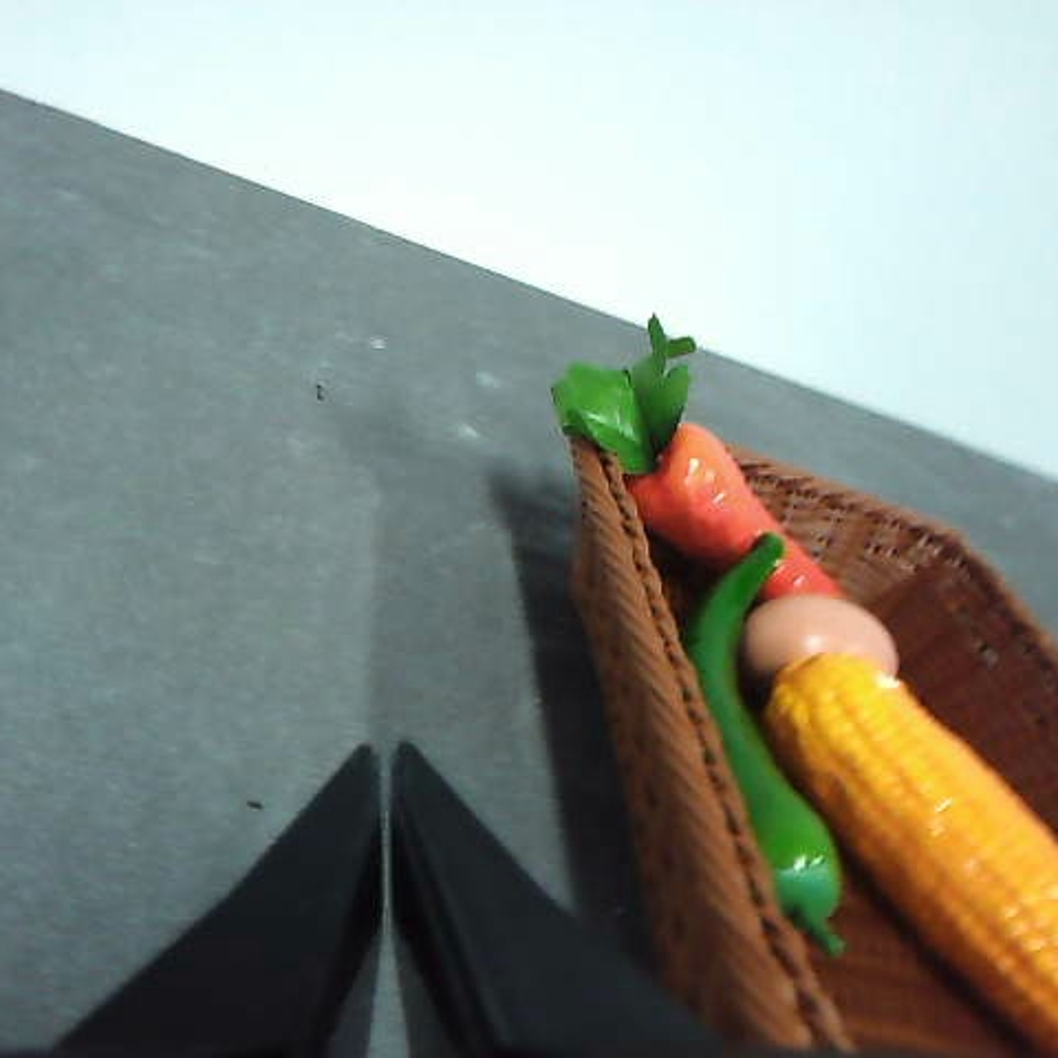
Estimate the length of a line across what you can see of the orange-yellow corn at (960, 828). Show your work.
Real span ≈ 4.7 cm
Edge pixels: (890, 895), (1005, 786)
Apparent span = √((1005 - 890)² + (895 - 786)²) = 158 px
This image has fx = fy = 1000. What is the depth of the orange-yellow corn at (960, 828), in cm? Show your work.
Distance = focal length × real span / apparent span = 1000 × 4.7 / 158 = 29.7 cm
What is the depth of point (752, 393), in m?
0.745
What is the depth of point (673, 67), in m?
0.677
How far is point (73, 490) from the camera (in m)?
0.356
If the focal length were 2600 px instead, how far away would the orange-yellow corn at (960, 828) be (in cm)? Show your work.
Distance = focal length × real span / apparent span = 2600 × 4.7 / 158 = 77.3 cm
